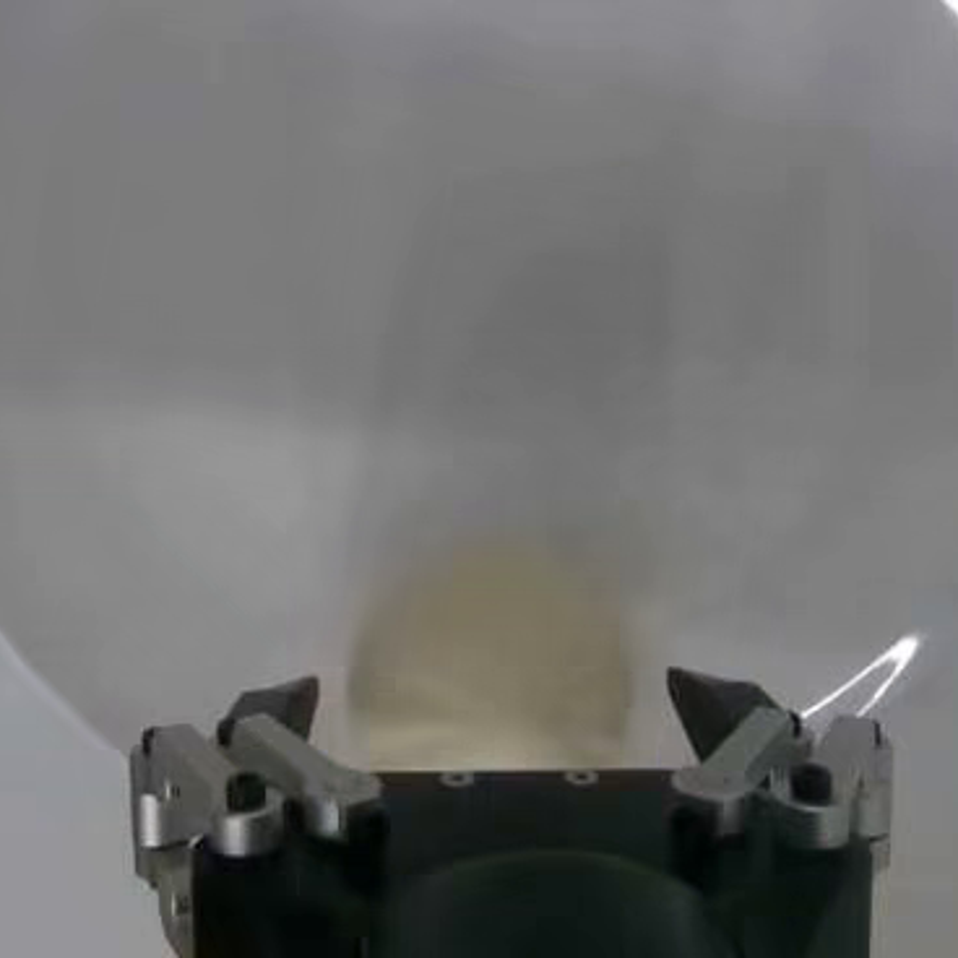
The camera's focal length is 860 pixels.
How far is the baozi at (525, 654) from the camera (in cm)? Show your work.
Physical span ≈ 8.3 cm
Edge pixels: (354, 660), (629, 651)
Span in the image = √((629 - 354)² + (660 - 651)²) = 275 px
Depth = focal length × physical span / span in the image = 860 × 8.3 / 275 = 26.0 cm
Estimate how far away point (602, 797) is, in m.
0.159
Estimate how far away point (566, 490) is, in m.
0.251
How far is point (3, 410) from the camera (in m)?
0.224
